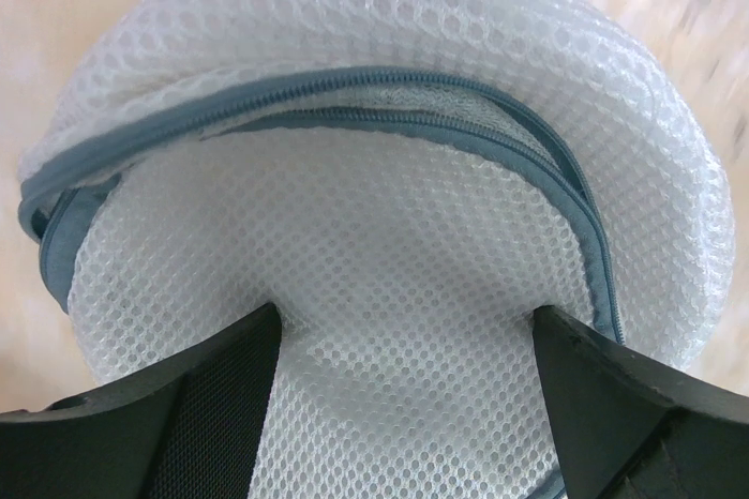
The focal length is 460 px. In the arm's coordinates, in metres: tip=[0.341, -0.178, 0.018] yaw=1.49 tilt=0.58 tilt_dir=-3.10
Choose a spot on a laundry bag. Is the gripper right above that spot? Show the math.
Laundry bag: pixel (414, 168)
Where the gripper would land: (407, 317)
Offset right in the picture ≈ 0.002 m
Offset up in the picture ≈ 0.048 m
Picture right, in the arm's axes = (cos(yaw), sin(yaw)) = (cos(1.49), sin(1.49)) = (0.081, 0.997)
Picture up, in the arm's axes = (-sin(yaw), cos(yaw)) = (-0.997, 0.081)
Move = offset right × picture right + offset up × picture up = 0.002 × (0.081, 0.997) + 0.048 × (-0.997, 0.081) = (-0.048, 0.006) m
New position = tip + move = (0.341, -0.178) + (-0.048, 0.006) = (0.293, -0.172) m
Distance to move = √((-0.048)² + 0.006²) = 0.048 m
Lined up (within 0.02 m)? 0.048 ≥ 0.02, so no
